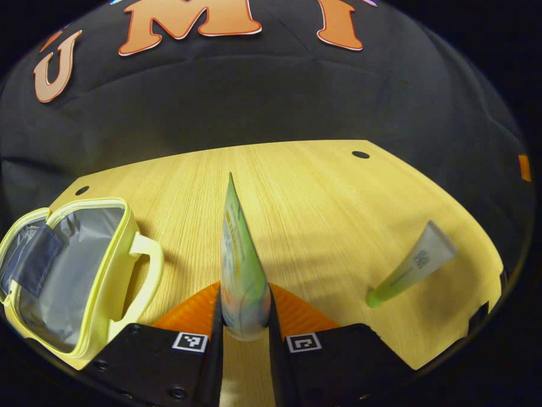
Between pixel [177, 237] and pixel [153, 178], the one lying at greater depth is pixel [153, 178].
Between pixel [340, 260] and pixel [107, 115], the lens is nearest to pixel [340, 260].
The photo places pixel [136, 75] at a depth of 300 mm.
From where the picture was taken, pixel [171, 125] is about 452 mm away.
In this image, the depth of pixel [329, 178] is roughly 405 mm.
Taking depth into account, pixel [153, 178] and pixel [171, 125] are 191 mm apart.
